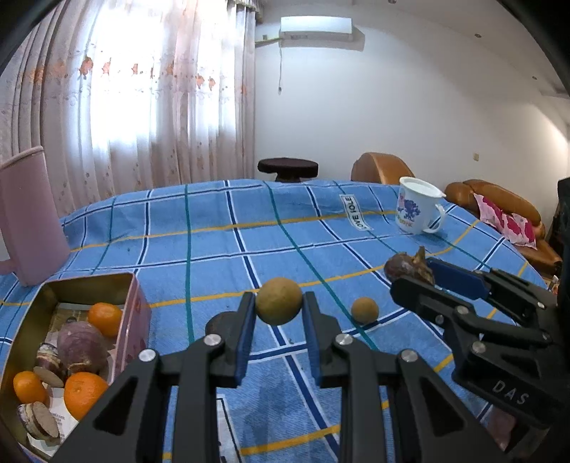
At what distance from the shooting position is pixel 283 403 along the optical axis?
12.8cm

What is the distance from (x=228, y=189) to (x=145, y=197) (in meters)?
0.163

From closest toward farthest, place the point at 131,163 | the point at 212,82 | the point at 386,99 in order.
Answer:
the point at 131,163, the point at 212,82, the point at 386,99

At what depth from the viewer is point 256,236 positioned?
341 millimetres

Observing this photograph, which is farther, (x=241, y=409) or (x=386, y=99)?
(x=386, y=99)

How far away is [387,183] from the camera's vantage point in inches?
46.39

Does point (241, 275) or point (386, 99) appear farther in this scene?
point (386, 99)

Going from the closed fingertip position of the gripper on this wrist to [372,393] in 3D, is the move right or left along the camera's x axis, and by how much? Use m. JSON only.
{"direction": "right", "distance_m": 0.028}

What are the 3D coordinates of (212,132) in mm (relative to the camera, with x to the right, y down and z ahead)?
(-561, -943, 1617)

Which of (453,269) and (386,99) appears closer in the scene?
(453,269)

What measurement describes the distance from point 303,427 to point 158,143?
4.783 feet

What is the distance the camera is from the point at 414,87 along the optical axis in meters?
1.633

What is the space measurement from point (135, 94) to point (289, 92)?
1.786 meters

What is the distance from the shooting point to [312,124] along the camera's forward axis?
2173 millimetres

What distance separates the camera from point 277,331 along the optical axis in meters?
0.189

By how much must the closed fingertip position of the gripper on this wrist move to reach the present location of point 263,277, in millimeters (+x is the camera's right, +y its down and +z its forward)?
(-17, 5, 126)

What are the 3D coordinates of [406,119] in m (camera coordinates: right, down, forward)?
(1.451, -1.407, 1.860)

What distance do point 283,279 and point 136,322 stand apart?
0.453 feet

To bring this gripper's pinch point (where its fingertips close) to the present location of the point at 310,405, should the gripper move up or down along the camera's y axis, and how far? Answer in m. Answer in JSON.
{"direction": "down", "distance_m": 0.084}

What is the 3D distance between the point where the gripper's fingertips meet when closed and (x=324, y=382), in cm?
6.9

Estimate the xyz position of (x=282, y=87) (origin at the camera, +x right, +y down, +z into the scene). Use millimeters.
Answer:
(46, -1784, 2019)

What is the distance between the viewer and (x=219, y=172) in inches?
75.57

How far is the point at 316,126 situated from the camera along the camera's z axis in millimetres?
2180

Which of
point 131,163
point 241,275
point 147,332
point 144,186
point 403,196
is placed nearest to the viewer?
point 147,332

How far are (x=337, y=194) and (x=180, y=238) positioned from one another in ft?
0.998

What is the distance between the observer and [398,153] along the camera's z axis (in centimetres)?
207.7

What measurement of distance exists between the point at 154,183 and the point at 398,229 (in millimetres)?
1345
